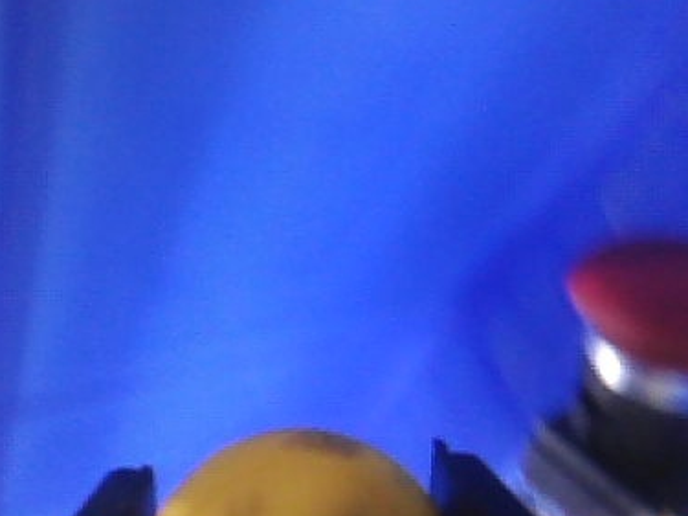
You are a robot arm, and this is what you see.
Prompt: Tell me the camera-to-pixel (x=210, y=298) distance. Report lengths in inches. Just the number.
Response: 7.5

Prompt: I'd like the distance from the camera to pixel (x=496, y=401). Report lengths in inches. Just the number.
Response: 9.7

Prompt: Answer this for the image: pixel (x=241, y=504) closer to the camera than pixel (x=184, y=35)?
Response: yes

